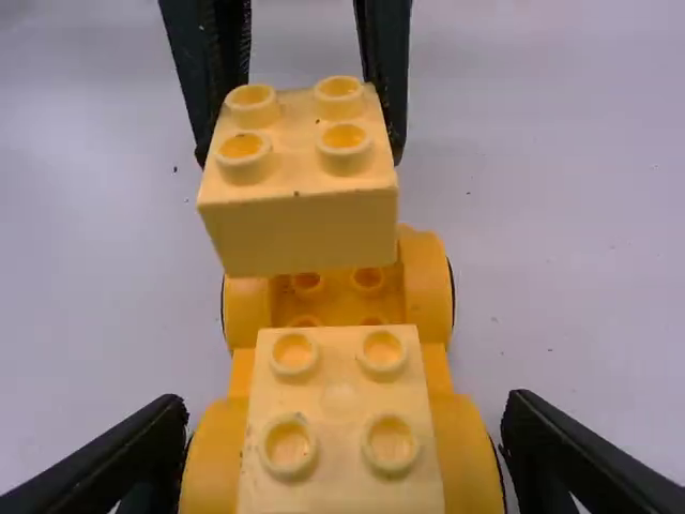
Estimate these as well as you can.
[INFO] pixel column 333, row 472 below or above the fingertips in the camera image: below
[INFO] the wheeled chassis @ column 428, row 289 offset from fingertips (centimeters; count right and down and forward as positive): [2.0, -2.3, 1.8]
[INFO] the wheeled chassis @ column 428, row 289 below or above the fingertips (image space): above
